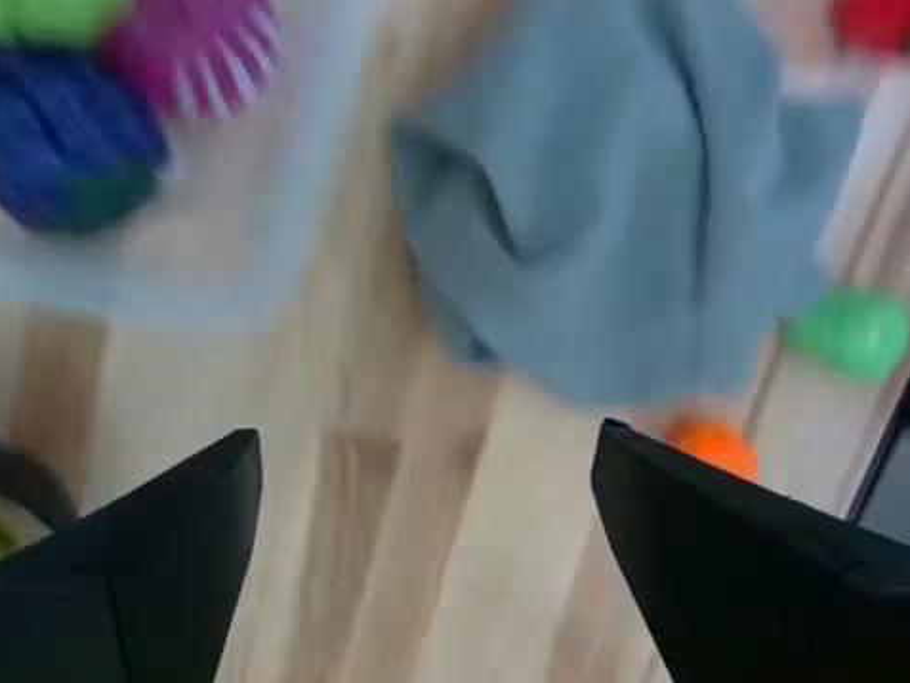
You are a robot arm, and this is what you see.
Prompt: If the round green cabbage-like toy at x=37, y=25 were pushed sideways toward the image's nearest edge, would it go right or left?
Response: left

Prompt: Trimming one side off the image so that the round green cabbage-like toy is cut out, which side goes, the left or right?
Response: left

